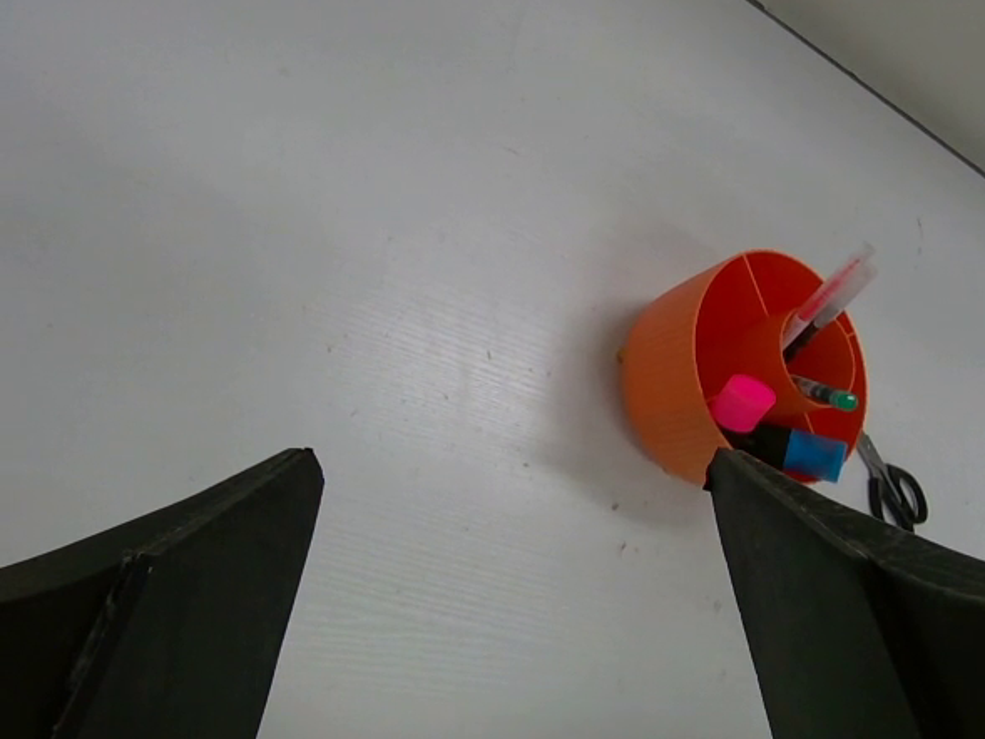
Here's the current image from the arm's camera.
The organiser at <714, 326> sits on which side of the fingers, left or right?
Right, I think.
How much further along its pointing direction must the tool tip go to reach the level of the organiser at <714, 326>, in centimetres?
Estimated 21.5cm.
